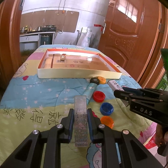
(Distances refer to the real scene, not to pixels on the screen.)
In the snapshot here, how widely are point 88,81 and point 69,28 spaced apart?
6.967 ft

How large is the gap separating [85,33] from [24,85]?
1.65 meters

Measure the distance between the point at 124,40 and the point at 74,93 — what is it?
2.658ft

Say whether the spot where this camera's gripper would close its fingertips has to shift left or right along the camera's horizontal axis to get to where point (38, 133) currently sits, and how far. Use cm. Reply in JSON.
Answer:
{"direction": "left", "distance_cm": 4.0}

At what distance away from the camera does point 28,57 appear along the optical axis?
312mm

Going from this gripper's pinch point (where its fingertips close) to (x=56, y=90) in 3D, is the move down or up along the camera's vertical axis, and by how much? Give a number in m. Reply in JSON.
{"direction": "up", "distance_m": 0.029}

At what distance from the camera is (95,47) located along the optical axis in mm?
1623

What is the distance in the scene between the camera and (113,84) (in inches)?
7.39

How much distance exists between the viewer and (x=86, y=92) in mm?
193

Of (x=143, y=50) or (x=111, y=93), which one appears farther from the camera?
(x=143, y=50)

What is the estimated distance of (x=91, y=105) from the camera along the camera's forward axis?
0.18m

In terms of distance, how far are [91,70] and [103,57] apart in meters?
0.22

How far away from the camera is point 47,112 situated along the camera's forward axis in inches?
5.28

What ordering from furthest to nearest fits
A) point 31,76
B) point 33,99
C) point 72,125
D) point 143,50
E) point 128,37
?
point 128,37 > point 143,50 > point 31,76 > point 33,99 > point 72,125

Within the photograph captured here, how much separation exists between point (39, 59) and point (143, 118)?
45.3 cm

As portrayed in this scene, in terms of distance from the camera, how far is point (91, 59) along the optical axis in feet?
1.24

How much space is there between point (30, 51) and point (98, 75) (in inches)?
79.98

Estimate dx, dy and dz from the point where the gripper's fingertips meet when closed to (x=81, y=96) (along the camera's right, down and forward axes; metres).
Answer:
(0.001, -0.024, 0.000)

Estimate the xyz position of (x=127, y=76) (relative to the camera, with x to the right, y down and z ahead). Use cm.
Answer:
(21.8, -4.0, 36.1)

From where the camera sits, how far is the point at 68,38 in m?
1.86

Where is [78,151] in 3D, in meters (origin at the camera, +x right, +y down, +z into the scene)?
(-0.008, 0.105, 0.092)

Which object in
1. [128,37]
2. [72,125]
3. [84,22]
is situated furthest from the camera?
[84,22]

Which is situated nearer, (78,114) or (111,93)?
(78,114)

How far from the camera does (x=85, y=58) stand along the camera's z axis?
40.3 cm

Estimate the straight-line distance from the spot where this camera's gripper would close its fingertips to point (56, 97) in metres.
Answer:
0.07

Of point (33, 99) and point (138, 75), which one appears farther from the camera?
point (138, 75)

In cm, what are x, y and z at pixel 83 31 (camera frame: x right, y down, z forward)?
(-0.6, -148.8, 186.5)
